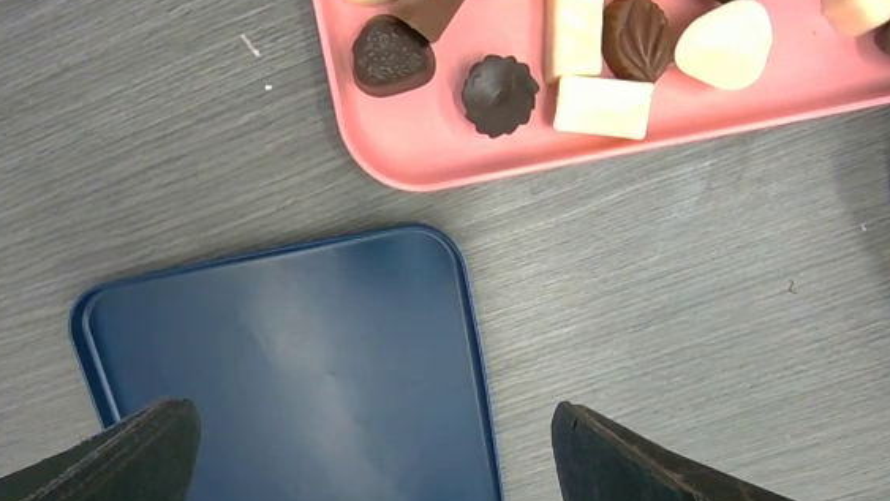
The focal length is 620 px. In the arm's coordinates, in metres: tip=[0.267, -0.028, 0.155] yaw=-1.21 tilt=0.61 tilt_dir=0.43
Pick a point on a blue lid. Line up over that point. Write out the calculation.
Blue lid: at (328, 364)
Going straight down, the gripper lands at: (392, 293)
Error right in the image ≈ -0.030 m
Error up in the image ≈ -0.035 m
Image right, in the arm's axes = (cos(yaw), sin(yaw)) = (cos(-1.21), sin(-1.21)) = (0.353, -0.936)
Image up, in the arm's axes = (-sin(yaw), cos(yaw)) = (0.936, 0.353)
Move = error right × image right + error up × image up = -0.030 × (0.353, -0.936) + (-0.035) × (0.936, 0.353) = (-0.043, 0.016) m
Target = tip + move = (0.267, -0.028) + (-0.043, 0.016) = (0.224, -0.012) m
Distance to move = √((-0.043)² + 0.016²) = 0.046 m
Lined up already (within 0.02 m)? 0.046 ≥ 0.02, so no
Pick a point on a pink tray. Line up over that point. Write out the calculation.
Pink tray: at (411, 141)
Going straight down, the gripper lands at: (392, 293)
Error right in the image ≈ 0.008 m
Error up in the image ≈ 0.067 m
Image right, in the arm's axes = (cos(yaw), sin(yaw)) = (cos(-1.21), sin(-1.21)) = (0.353, -0.936)
Image up, in the arm's axes = (-sin(yaw), cos(yaw)) = (0.936, 0.353)
Move = error right × image right + error up × image up = 0.008 × (0.353, -0.936) + 0.067 × (0.936, 0.353) = (0.066, 0.016) m
Target = tip + move = (0.267, -0.028) + (0.066, 0.016) = (0.333, -0.012) m
Distance to move = √(0.066² + 0.016²) = 0.068 m
Lined up already (within 0.02 m)? 0.068 ≥ 0.02, so no
